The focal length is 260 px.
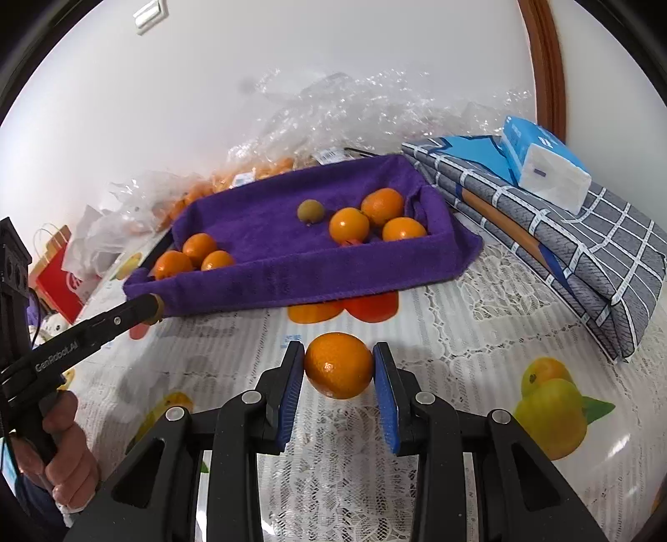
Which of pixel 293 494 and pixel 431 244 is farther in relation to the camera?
pixel 431 244

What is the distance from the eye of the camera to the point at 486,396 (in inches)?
4.43

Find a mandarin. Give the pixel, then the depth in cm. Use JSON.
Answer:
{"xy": [339, 365], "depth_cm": 10.4}

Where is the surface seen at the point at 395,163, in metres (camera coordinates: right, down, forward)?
(0.073, -0.154, 0.296)

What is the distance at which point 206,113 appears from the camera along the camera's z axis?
39.2 centimetres

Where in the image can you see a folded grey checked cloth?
(584, 259)

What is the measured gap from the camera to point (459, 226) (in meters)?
0.205

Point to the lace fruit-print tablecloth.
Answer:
(480, 334)

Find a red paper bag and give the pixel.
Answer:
(58, 275)

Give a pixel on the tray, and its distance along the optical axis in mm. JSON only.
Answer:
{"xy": [292, 279], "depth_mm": 182}

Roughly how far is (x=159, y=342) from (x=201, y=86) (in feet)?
1.632

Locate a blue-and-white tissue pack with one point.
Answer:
(546, 163)

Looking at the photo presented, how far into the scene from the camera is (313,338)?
0.170 meters

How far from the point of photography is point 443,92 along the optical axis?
362 millimetres

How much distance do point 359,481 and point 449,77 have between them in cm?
58.7

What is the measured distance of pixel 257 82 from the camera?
1.187ft

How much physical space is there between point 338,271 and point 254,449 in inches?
5.13

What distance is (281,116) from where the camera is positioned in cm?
39.8

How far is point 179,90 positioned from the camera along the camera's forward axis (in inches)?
13.60

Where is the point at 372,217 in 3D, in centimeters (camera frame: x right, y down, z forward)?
(3.0, -5.9, 22.3)

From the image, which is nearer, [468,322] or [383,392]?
[383,392]

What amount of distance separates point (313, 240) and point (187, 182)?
356 mm

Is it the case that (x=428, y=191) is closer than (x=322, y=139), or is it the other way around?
(x=428, y=191)
